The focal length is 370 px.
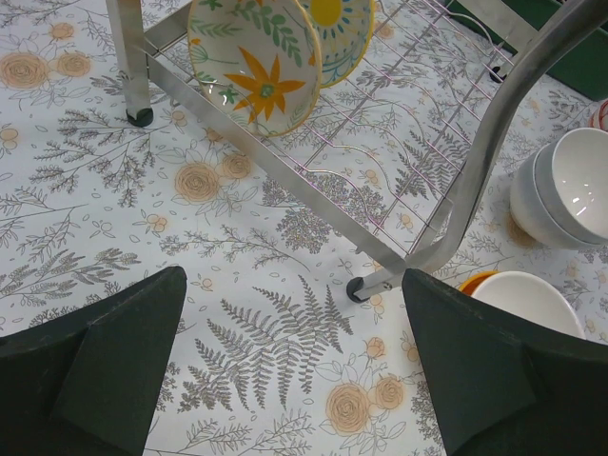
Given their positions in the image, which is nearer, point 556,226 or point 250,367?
point 250,367

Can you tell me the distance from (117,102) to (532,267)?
1.534 ft

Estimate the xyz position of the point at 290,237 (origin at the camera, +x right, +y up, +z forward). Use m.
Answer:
(-0.012, -0.009, 0.348)

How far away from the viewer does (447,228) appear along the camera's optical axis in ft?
0.67

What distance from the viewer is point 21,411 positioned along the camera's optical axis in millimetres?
62

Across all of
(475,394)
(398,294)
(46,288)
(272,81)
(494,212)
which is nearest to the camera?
(475,394)

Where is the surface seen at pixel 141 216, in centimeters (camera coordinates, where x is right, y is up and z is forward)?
(-13.8, 1.0, 31.4)

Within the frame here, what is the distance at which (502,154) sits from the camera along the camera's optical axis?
46.9 centimetres

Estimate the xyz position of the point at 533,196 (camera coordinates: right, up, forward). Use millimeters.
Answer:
(230, 31, 376)

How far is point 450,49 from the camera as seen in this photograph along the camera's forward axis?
0.51m

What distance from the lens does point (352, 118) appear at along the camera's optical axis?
416 mm

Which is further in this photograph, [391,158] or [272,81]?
[391,158]

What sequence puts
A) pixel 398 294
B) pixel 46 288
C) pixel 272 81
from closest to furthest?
pixel 46 288 → pixel 272 81 → pixel 398 294

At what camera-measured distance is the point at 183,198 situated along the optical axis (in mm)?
330

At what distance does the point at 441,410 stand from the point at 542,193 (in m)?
0.33

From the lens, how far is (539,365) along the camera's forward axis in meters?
0.07

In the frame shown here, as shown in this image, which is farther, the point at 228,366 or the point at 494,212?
the point at 494,212

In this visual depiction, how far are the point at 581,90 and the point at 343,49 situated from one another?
17.48 inches

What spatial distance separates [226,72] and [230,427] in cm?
29.3

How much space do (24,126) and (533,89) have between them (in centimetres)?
61.4

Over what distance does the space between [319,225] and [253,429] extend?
0.18 meters

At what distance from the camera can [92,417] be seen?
0.271ft

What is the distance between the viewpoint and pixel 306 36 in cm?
29.6
